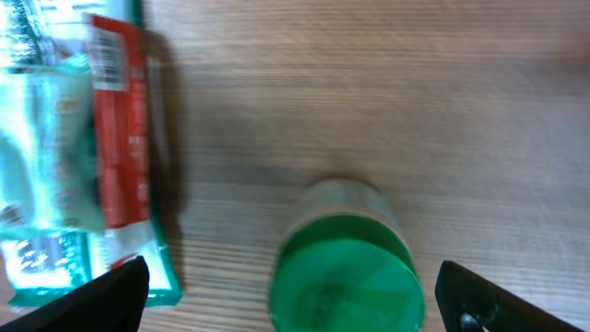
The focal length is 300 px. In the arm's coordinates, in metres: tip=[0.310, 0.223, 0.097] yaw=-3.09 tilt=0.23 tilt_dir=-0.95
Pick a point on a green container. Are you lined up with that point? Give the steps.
Green container: at (345, 286)
Where the gripper would land: (302, 229)
Gap right in the image ≈ 0.018 m
Gap up in the image ≈ -0.019 m
Image right, in the arm's axes = (cos(yaw), sin(yaw)) = (cos(-3.09), sin(-3.09)) = (-0.999, -0.052)
Image up, in the arm's axes = (-sin(yaw), cos(yaw)) = (0.052, -0.999)
Move = gap right · image right + gap up · image up = 0.018 · (-0.999, -0.052) + (-0.019) · (0.052, -0.999) = (-0.019, 0.018) m
New position = tip + move = (0.310, 0.223) + (-0.019, 0.018) = (0.291, 0.241) m
Distance to move = √((-0.019)² + 0.018²) = 0.026 m
Lined up (within 0.02 m)? 0.026 ≥ 0.02, so no
